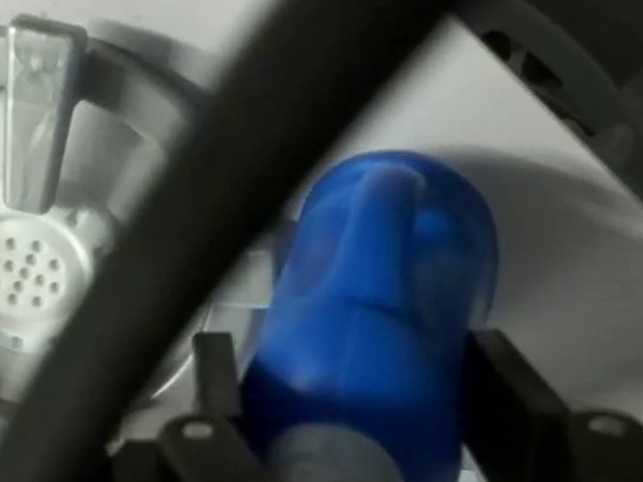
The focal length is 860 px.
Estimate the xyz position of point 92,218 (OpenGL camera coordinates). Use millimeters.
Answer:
(-62, 6, -228)

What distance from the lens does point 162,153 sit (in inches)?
8.81

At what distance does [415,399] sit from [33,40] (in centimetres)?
12.0

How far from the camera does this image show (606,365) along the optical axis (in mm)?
256

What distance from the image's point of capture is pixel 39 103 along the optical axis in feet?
0.660

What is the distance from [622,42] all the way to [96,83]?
12.91 inches

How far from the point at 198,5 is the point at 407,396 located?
120mm

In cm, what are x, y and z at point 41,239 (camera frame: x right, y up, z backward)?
(-7.6, 0.1, -22.8)

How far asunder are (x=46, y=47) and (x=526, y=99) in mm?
120

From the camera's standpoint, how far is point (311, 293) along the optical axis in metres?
0.161

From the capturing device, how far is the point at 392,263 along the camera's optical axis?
16.4 centimetres

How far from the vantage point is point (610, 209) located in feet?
0.789

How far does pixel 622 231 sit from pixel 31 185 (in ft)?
0.510

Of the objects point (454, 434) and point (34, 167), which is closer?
point (454, 434)

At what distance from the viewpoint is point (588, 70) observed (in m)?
0.349

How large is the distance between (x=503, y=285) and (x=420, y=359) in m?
0.101

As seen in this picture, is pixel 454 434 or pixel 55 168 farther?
pixel 55 168

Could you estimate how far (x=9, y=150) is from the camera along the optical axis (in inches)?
8.14

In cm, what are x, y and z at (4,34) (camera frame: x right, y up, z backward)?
(-7.9, 5.1, -20.9)

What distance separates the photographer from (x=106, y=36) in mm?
220
